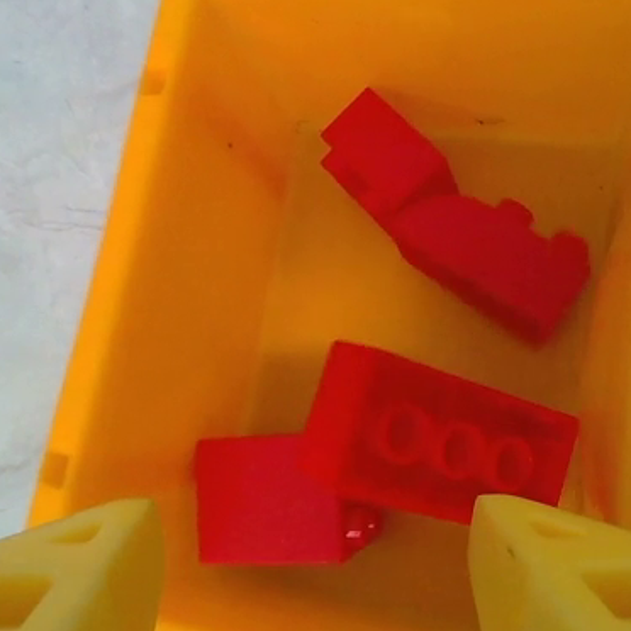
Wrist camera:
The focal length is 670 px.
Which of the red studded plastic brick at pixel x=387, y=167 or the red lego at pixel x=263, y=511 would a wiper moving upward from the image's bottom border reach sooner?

The red lego.

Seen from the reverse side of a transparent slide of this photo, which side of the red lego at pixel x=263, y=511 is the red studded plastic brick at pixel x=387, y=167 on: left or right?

Left.

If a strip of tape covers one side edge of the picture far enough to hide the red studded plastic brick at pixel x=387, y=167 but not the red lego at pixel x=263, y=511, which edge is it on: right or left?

Right.

